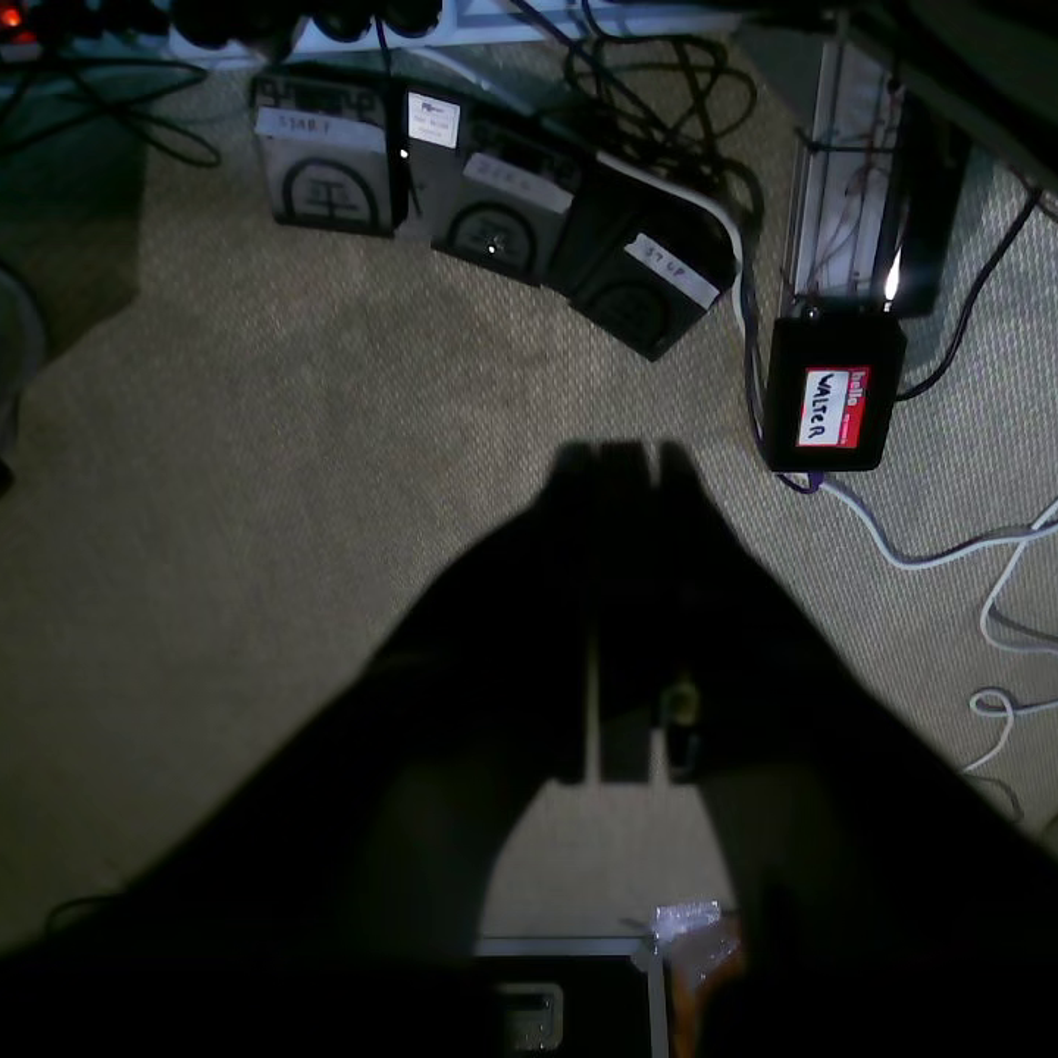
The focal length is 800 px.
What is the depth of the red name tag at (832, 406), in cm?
69.0
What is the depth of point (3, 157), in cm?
59.0
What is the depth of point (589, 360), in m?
0.716
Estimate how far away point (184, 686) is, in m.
1.000
